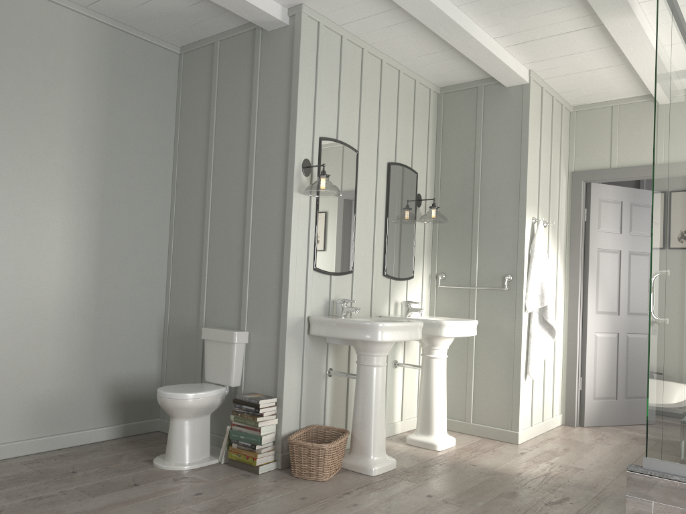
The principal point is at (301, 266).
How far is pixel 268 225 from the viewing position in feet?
12.0

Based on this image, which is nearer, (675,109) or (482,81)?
(675,109)

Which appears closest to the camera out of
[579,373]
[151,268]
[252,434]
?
[252,434]

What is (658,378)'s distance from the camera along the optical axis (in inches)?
86.4

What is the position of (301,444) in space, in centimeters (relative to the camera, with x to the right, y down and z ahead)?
(0, 99, 327)

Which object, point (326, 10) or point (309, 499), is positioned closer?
point (309, 499)

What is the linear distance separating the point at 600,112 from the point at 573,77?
2.31 feet

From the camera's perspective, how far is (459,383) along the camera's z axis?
466 cm

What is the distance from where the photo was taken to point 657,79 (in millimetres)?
2254

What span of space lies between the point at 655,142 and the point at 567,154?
3117mm

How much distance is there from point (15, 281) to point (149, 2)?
73.8 inches

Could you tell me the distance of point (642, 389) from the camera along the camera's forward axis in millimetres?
5265

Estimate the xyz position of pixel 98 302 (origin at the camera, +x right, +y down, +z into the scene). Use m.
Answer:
(-1.33, 0.23, 3.86)

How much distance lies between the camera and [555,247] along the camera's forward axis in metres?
4.96

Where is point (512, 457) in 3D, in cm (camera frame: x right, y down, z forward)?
(141, 128, 398)

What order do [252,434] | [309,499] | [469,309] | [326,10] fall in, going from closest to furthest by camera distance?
1. [309,499]
2. [252,434]
3. [326,10]
4. [469,309]

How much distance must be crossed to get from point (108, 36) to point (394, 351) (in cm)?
296

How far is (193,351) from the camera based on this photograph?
4.04 meters

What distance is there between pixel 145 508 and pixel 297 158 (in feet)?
6.80

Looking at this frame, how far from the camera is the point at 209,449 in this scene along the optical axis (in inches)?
142

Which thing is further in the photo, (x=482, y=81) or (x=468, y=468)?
(x=482, y=81)

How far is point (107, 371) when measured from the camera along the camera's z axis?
3.92m

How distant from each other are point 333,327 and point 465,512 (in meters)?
1.19
